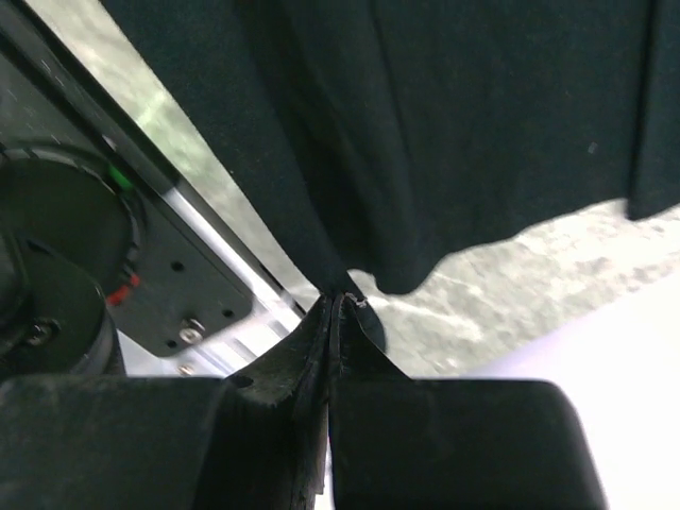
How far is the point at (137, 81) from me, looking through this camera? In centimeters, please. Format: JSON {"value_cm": 16.9}
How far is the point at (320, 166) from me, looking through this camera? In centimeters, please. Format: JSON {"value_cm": 19.6}
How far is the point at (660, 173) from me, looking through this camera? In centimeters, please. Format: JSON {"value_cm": 22.4}
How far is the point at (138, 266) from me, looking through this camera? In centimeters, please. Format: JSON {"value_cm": 20.9}
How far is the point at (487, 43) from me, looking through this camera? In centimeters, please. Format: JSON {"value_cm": 17.7}
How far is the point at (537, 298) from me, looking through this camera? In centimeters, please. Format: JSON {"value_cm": 28.1}
